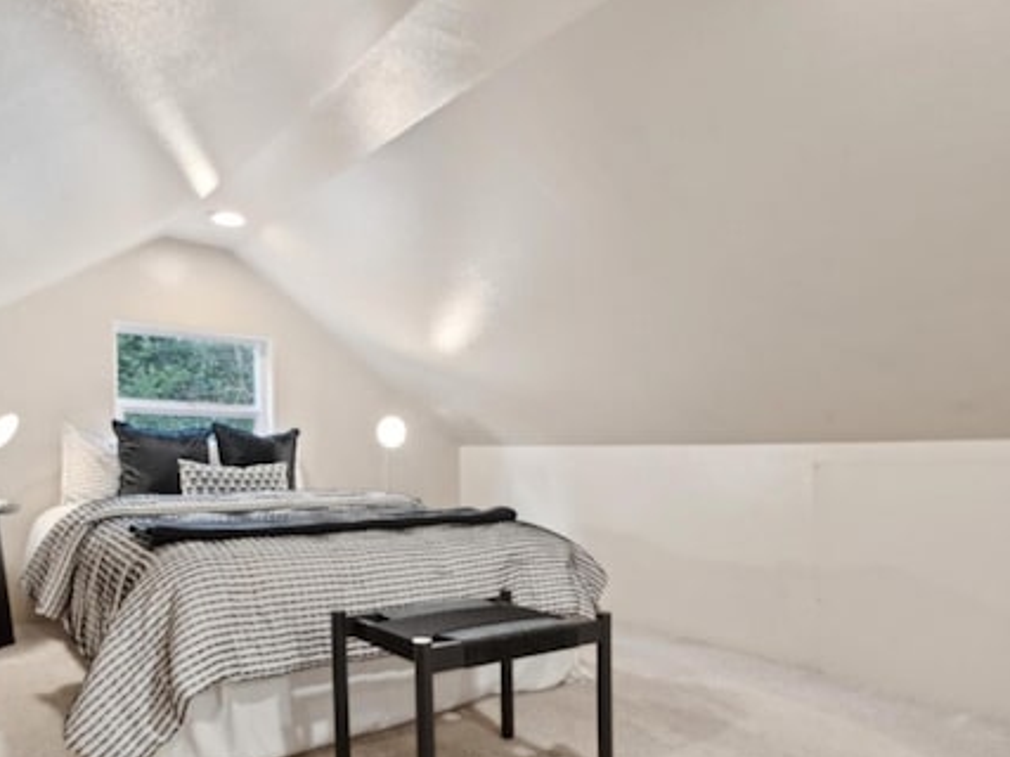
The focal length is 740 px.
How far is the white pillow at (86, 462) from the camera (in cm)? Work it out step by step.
Edges: (72, 423), (72, 502)
Actual span ≈ 38.7 cm
Apparent span = 502 - 423 = 79 px
Depth = focal length · actual span / apparent span = 740 · 38.7 / 79 = 362.5 cm
